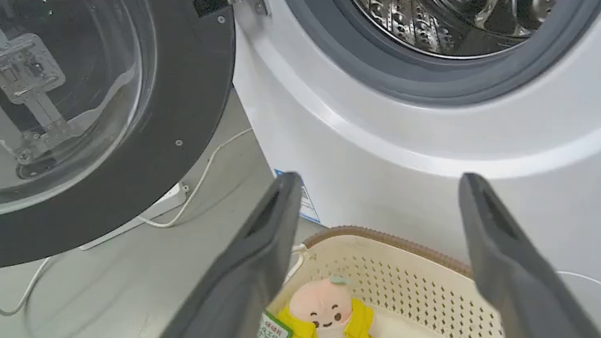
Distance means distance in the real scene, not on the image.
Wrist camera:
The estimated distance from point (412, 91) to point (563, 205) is 188 mm.
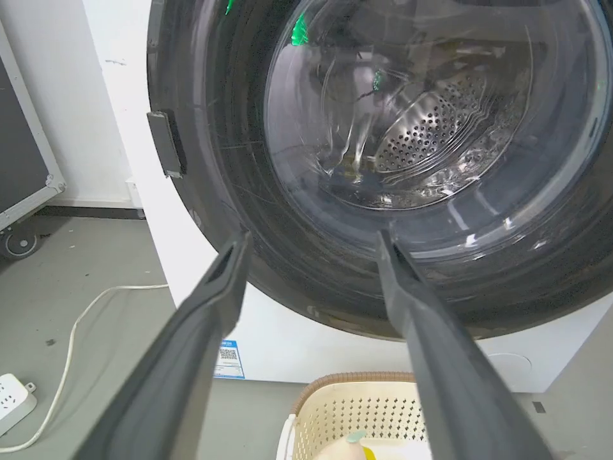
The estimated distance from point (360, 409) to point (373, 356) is 76 mm.
